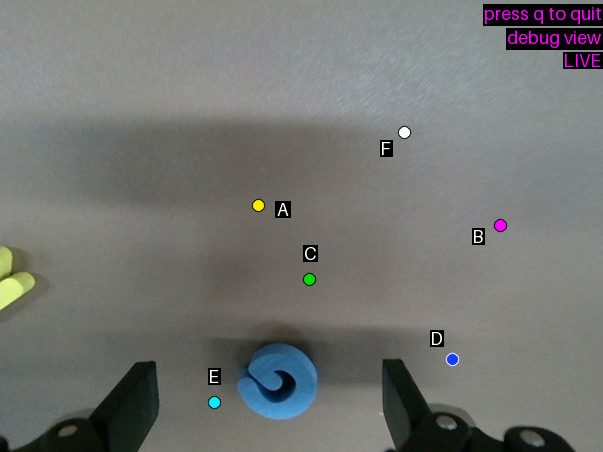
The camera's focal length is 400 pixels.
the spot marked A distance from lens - 15.0 centimeters.
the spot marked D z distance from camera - 16.4 centimeters.
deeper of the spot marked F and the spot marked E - The spot marked E.
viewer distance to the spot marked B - 15.0 centimeters.
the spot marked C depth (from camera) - 15.7 centimeters.
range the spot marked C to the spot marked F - 6.6 centimeters.
